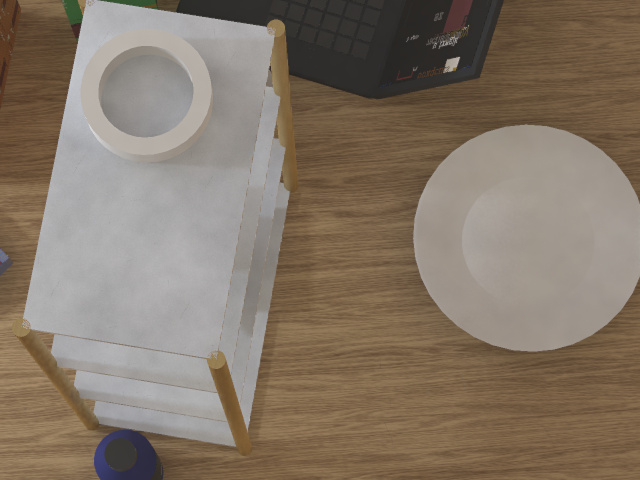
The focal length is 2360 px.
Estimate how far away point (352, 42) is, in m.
2.448
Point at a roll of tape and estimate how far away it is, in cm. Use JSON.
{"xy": [129, 50], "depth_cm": 188.8}
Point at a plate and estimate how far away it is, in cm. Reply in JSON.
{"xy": [528, 238], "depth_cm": 240.8}
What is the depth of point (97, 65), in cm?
188.2
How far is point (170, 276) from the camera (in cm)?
186.8
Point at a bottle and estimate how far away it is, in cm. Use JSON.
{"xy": [127, 457], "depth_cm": 221.8}
